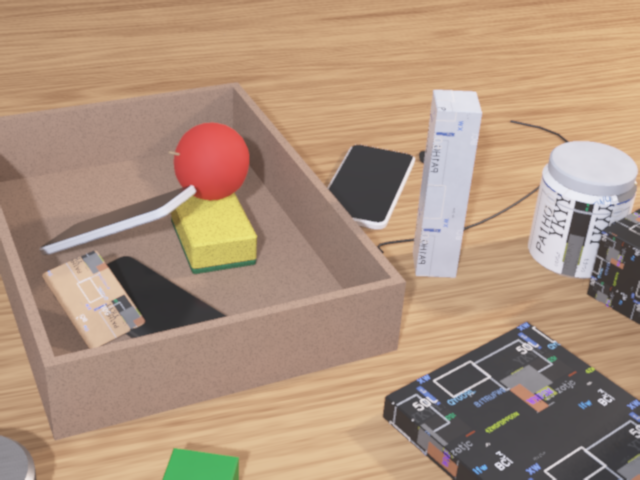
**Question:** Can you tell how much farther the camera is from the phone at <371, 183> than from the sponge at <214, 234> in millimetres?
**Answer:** 149 mm.

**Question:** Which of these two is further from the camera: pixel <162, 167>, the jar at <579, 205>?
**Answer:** Pixel <162, 167>.

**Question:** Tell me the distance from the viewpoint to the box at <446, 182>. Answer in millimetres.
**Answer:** 930 mm.

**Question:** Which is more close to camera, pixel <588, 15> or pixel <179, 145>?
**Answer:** Pixel <179, 145>.

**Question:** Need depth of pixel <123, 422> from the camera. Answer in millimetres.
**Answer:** 807 mm.

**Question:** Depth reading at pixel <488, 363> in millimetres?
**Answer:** 853 mm.

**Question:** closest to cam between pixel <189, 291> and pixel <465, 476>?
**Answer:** Pixel <465, 476>.

